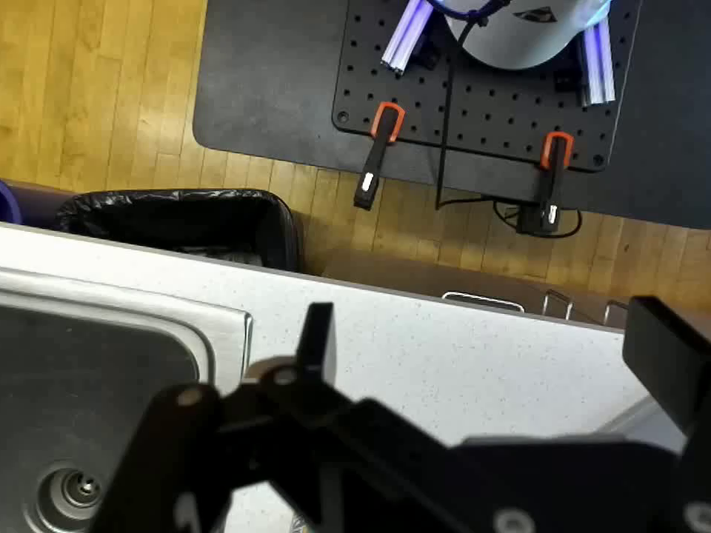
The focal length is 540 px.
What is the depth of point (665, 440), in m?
0.589
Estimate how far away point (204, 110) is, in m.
0.575
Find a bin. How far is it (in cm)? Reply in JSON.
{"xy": [197, 221], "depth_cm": 93.4}
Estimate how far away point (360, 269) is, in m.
1.223
